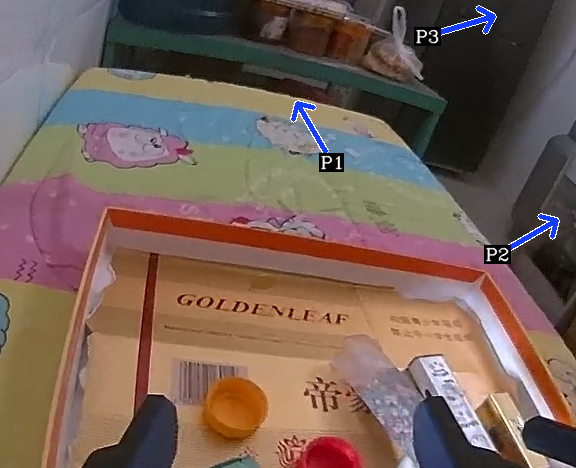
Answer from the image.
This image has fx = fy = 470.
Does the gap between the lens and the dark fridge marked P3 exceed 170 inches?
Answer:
Nope
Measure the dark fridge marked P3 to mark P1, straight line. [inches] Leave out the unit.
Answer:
66.2
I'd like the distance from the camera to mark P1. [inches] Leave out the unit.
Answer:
29.0
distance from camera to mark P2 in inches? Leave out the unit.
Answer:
58.7
